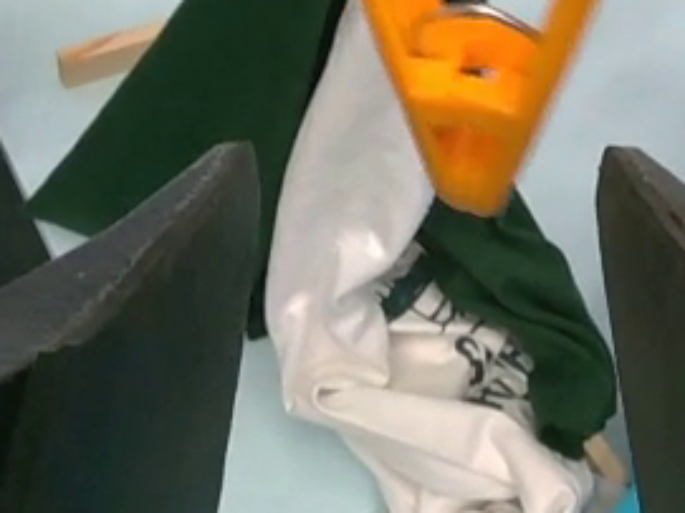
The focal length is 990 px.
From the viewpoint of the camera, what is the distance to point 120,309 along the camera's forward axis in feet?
0.291

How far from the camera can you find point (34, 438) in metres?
0.077

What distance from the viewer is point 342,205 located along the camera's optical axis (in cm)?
48.4

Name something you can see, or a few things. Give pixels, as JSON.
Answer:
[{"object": "orange clip", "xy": [461, 56]}, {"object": "white cloth", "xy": [461, 448]}]

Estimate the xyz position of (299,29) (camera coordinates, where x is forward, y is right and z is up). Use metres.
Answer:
(0.436, -0.019, 0.102)

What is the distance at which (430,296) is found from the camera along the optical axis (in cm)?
56.8

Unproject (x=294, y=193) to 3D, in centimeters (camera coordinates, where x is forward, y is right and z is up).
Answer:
(48.6, -2.3, 3.2)

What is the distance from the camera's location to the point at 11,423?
0.074m

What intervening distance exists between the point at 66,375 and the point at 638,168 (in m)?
0.078

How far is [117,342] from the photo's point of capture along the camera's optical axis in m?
0.089

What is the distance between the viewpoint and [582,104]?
0.652 meters

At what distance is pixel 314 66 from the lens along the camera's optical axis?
17.73 inches
